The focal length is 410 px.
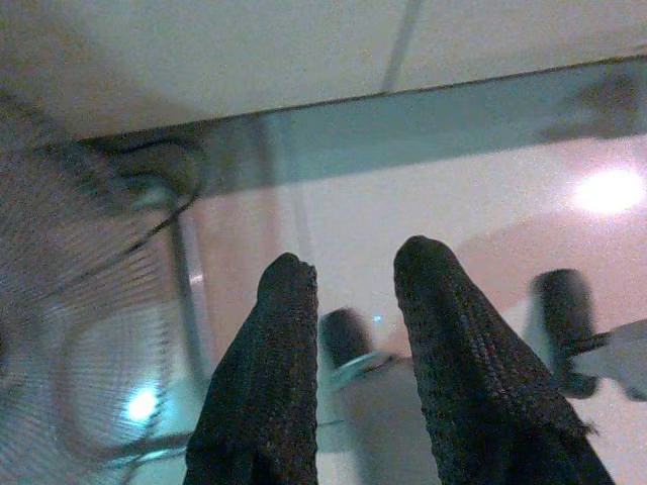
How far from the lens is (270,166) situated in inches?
26.42

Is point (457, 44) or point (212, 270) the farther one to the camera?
point (212, 270)

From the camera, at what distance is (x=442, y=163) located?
672 mm

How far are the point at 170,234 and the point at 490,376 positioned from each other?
645mm

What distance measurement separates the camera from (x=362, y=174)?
0.671 meters

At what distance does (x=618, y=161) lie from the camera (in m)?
0.674

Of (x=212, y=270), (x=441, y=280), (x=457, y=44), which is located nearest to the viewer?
(x=441, y=280)

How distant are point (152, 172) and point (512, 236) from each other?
1.906 ft

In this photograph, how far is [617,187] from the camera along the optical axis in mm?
670

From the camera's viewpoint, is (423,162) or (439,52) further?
(423,162)

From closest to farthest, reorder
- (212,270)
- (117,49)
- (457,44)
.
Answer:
(117,49)
(457,44)
(212,270)

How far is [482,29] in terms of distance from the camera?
1.545ft

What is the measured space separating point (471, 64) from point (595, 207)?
326 mm

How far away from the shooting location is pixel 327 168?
0.672 metres

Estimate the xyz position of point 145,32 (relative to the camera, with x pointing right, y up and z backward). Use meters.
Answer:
(-0.165, 0.190, -0.373)

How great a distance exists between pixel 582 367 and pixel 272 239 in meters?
0.503

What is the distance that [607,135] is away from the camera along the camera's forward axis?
0.678m

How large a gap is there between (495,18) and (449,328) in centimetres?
49.1

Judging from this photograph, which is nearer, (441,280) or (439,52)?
(441,280)

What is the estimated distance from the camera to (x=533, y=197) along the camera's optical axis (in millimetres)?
667

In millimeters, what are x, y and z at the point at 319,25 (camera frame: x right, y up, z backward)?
(-7, 217, -412)

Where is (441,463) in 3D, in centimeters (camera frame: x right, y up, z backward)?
(2.0, -3.8, -7.0)

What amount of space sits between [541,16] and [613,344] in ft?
1.378
